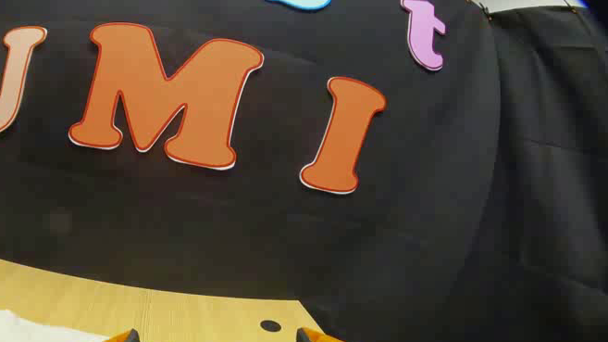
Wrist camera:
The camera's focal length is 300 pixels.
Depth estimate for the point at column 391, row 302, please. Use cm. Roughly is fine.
About 80 centimetres.
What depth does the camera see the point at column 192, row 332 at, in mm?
Roughly 478 millimetres from the viewpoint.
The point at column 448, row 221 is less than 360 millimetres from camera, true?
No
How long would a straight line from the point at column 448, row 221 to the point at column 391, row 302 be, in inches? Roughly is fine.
12 inches
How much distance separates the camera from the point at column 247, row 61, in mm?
About 540 millimetres from the camera.
